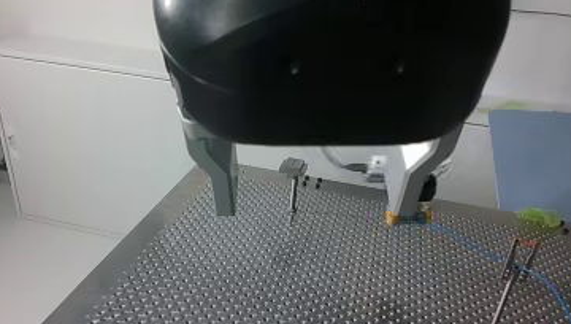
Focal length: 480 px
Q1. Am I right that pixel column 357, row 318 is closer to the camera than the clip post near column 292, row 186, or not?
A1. Yes

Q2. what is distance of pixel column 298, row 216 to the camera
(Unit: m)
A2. Approx. 0.926 meters

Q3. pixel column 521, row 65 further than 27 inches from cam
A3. Yes

